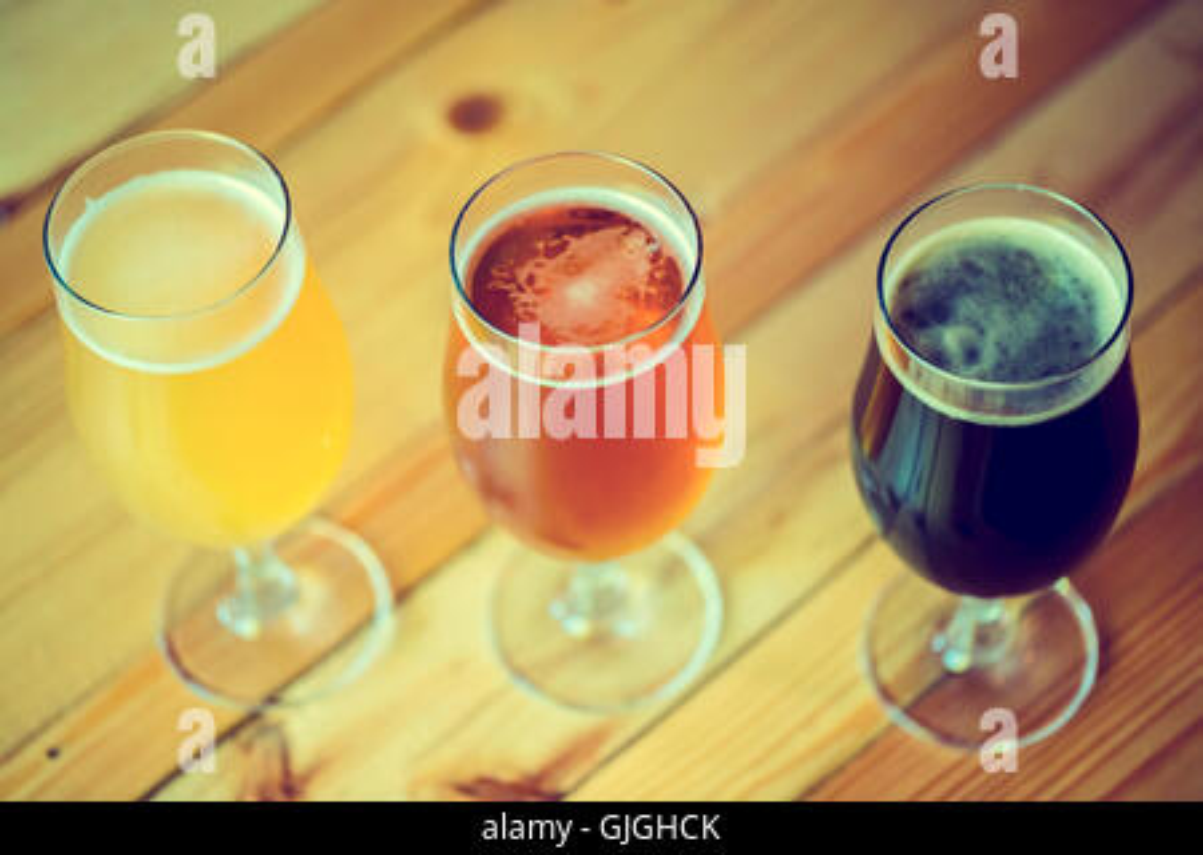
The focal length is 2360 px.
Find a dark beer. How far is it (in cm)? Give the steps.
Location: (995, 452)
Endpoints: (985, 597), (1009, 217)
Size in the image = √((1009 − 985)² + (597 − 217)²) = 381 px
Real size ≈ 10.2 cm
Distance = focal length × real size / size in the image = 2360 × 10.2 / 381 = 63.2 cm
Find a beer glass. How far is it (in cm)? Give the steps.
Location: (220, 404)
Endpoints: (140, 137), (300, 698)
Size in the image = √((300 − 140)² + (698 − 137)²) = 583 px
Real size ≈ 16.3 cm
Distance = focal length × real size / size in the image = 2360 × 16.3 / 583 = 66.0 cm
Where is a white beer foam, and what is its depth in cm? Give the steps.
Location: (113, 313)
Endpoints: (60, 303), (300, 239)
Size in the image = √((300 − 60)² + (303 − 239)²) = 248 px
Real size ≈ 7.0 cm
Distance = focal length × real size / size in the image = 2360 × 7.0 / 248 = 66.6 cm
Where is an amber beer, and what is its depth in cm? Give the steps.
Location: (589, 420)
Endpoints: (568, 153), (616, 709)
Size in the image = √((616 − 568)² + (709 − 153)²) = 558 px
Real size ≈ 15.3 cm
Distance = focal length × real size / size in the image = 2360 × 15.3 / 558 = 64.7 cm
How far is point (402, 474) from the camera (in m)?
0.78
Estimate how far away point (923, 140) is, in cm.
80.4
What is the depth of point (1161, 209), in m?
0.79
